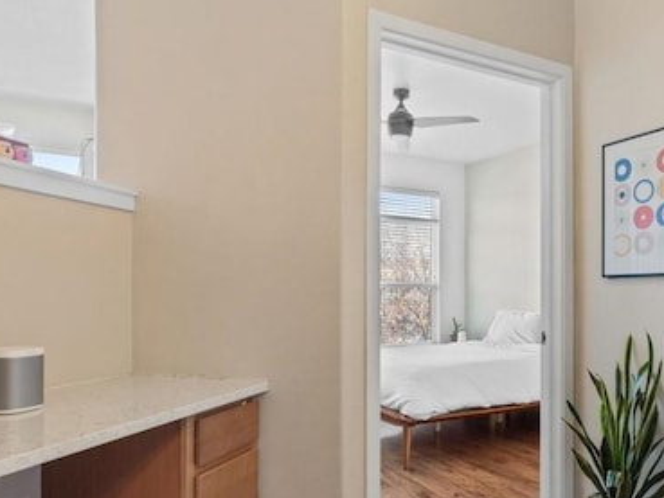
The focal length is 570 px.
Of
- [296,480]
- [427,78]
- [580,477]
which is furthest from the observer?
[427,78]

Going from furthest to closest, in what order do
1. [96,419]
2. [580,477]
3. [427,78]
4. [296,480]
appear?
1. [427,78]
2. [580,477]
3. [296,480]
4. [96,419]

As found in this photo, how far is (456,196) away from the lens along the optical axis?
6.74 metres

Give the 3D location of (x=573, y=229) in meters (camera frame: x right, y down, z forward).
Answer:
(1.04, -0.09, 2.36)

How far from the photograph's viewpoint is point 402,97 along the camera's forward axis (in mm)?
4273

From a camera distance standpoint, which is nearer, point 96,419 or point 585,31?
point 96,419

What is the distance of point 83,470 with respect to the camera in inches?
68.1

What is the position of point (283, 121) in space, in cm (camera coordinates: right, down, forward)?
(-15, -43, 203)

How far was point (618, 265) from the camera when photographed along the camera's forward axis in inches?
83.6

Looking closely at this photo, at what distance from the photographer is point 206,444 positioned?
1.69 metres

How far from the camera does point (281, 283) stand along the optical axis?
1981 millimetres

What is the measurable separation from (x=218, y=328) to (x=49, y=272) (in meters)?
0.54

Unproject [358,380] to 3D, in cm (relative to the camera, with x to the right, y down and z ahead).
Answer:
(10, 44, 190)

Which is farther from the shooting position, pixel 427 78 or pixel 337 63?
pixel 427 78

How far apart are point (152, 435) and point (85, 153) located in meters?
2.09

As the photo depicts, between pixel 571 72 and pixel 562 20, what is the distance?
0.22m

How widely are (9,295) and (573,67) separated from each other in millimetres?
2267

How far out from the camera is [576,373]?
7.50 feet

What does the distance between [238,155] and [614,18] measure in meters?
1.58

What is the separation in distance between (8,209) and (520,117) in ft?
13.8

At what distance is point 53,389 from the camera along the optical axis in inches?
73.5

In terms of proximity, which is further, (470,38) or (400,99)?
(400,99)

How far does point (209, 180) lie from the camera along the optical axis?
2136 millimetres
